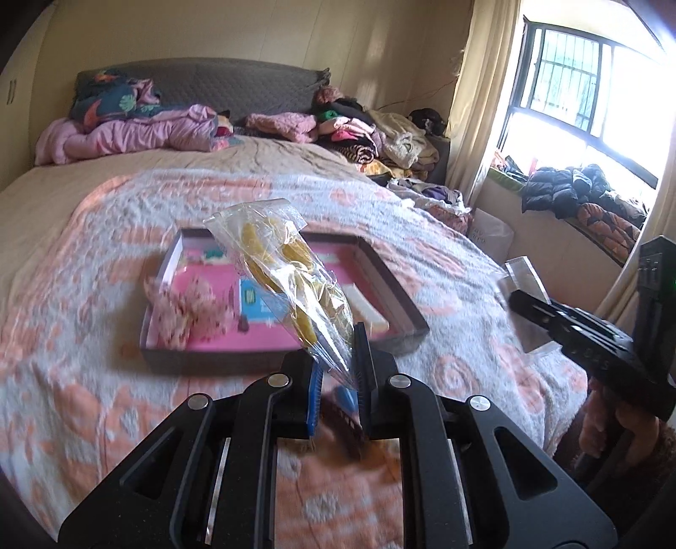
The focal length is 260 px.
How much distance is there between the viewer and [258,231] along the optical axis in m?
0.101

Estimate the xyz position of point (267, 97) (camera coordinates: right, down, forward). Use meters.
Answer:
(-0.527, -1.298, 1.611)

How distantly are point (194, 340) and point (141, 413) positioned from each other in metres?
0.088

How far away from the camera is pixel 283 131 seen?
4.789 ft

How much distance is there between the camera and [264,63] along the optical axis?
60.24 inches

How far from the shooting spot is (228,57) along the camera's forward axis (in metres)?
1.434

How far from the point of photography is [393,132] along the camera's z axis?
163.7 centimetres

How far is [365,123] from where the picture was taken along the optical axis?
1.603m

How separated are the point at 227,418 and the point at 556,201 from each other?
172.6cm

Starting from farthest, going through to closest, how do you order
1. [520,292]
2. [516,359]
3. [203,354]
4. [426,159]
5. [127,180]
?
[426,159] → [127,180] → [516,359] → [203,354] → [520,292]

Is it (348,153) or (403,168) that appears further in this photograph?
(403,168)

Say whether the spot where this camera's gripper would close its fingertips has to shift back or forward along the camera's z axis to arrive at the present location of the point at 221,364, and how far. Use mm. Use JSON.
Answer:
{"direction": "forward", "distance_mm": 70}

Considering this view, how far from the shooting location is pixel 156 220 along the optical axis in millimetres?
403

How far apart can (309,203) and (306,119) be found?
124.9 centimetres

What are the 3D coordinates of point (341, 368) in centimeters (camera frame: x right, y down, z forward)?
(0.1, 3.8, 9.3)

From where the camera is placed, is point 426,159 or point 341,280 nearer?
point 341,280

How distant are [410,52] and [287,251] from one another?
2916 millimetres

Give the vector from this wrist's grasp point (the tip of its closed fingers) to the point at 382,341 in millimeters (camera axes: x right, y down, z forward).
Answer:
(46, 38, 120)

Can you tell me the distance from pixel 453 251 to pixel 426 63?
2318 mm

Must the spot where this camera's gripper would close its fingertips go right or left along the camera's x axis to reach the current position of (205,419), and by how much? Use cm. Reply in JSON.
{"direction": "left", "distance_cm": 3.6}

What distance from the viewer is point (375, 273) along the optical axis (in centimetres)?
39.4

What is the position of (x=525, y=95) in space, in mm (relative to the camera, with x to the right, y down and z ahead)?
(1832, -1693, 1597)

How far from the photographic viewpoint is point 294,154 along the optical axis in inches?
45.94

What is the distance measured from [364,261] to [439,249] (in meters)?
0.241

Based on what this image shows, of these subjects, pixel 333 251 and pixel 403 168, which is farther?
pixel 403 168

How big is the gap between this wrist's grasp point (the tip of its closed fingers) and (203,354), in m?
0.130

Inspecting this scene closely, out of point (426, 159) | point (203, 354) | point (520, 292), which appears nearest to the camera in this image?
point (520, 292)
